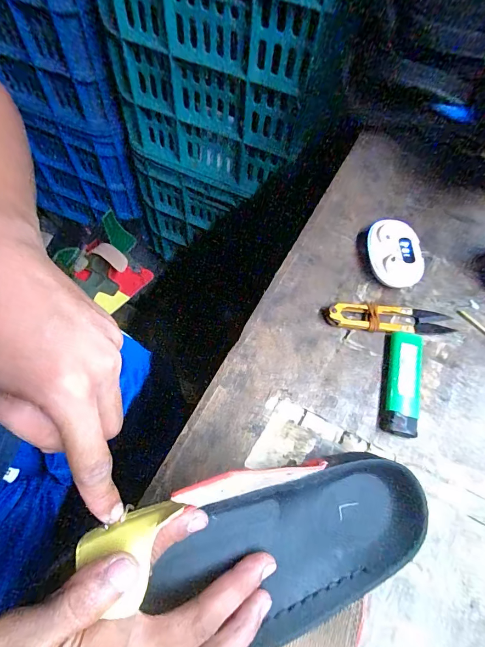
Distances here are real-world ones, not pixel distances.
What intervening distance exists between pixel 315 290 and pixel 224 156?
1.242ft

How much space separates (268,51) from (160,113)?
202mm

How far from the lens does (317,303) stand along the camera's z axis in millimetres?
311

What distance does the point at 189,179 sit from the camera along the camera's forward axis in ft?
2.150

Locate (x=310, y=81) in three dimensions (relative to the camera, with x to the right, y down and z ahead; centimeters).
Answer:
(7.3, -26.6, 45.9)

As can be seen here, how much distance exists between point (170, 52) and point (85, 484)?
0.539 metres

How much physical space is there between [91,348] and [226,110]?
18.92 inches

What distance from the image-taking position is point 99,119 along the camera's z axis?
0.648m

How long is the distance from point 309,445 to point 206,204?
21.74 inches

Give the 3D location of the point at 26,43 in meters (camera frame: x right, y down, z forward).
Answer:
(-0.330, -0.412, 0.572)

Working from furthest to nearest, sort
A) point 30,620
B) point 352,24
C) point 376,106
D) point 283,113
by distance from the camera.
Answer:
point 283,113 > point 376,106 > point 352,24 > point 30,620

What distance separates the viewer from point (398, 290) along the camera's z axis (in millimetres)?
323

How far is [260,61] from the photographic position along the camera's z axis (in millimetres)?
468

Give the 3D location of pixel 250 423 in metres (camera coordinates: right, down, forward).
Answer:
(0.005, 0.078, 0.264)

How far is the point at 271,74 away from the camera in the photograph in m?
0.474

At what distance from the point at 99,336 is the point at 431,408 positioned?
247 mm

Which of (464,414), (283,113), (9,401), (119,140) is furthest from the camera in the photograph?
(119,140)

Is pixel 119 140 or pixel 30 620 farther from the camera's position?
pixel 119 140

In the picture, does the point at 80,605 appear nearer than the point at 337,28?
Yes

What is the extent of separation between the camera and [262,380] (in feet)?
0.916

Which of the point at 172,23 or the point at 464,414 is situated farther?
the point at 172,23

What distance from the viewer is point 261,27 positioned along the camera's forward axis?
0.438 meters

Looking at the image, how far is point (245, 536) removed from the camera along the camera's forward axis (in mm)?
197
